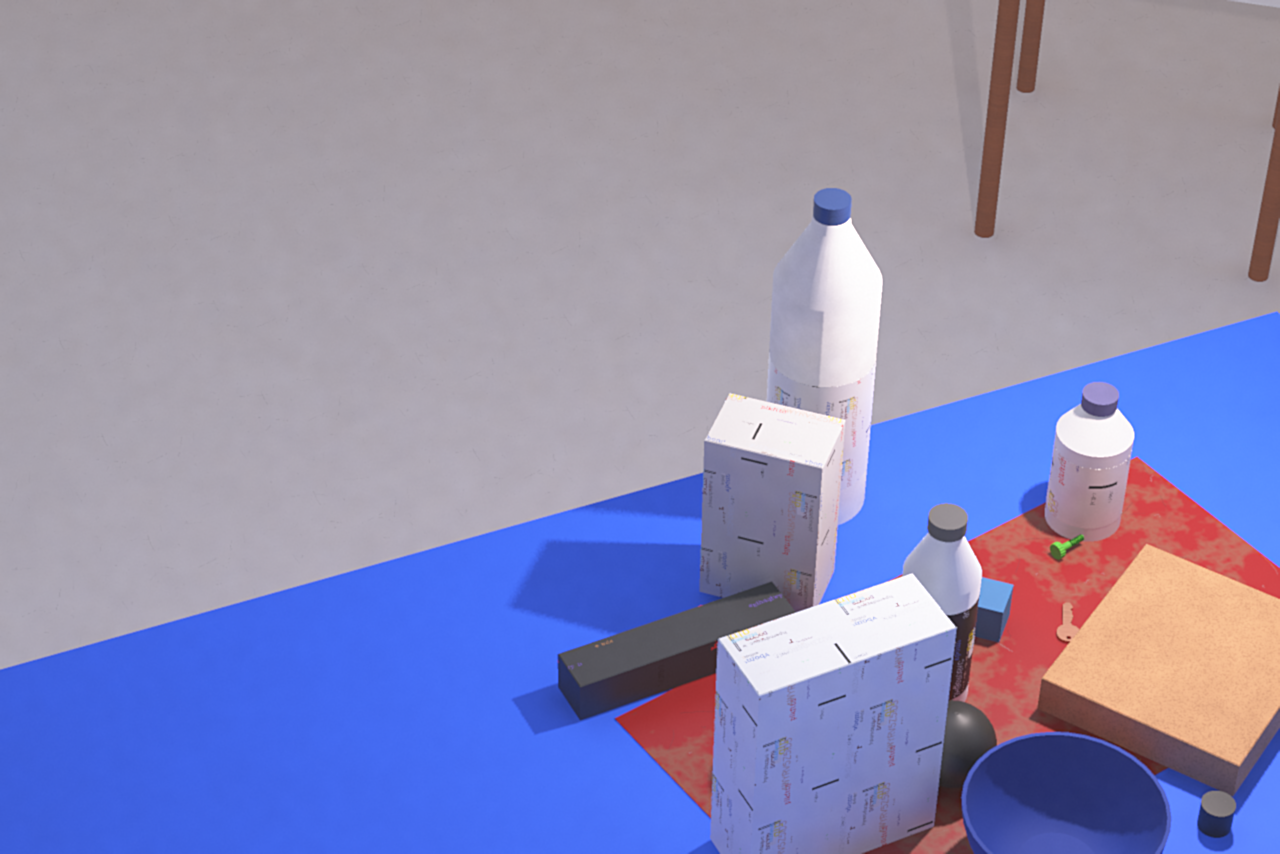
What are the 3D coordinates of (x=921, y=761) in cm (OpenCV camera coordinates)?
(20.7, 24.6, 207.6)

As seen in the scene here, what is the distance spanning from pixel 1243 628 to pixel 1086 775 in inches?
8.51

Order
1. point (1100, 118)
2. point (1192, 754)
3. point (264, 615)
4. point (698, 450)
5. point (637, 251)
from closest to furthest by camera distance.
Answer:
point (1192, 754) → point (264, 615) → point (698, 450) → point (637, 251) → point (1100, 118)

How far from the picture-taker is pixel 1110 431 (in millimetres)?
2321

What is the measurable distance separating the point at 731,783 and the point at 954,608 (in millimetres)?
235

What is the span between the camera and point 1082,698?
2.194m

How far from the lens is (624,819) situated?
84.16 inches

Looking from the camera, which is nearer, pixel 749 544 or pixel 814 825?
pixel 814 825

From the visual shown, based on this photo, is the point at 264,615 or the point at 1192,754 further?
the point at 264,615

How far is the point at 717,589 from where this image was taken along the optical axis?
2.320m

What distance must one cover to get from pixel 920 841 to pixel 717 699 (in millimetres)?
219

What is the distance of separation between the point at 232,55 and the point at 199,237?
466 mm

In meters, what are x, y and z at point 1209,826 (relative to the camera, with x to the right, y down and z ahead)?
(0.429, 0.301, 2.124)

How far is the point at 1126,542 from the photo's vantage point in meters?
2.381

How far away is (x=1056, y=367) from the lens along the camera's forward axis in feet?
12.181

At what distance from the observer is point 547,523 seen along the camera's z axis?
2.394 meters

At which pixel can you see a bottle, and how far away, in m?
(1090, 466), 2.328 m

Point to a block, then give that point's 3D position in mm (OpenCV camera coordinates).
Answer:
(993, 609), at (284, 147, 2268)

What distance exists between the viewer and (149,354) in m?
3.714
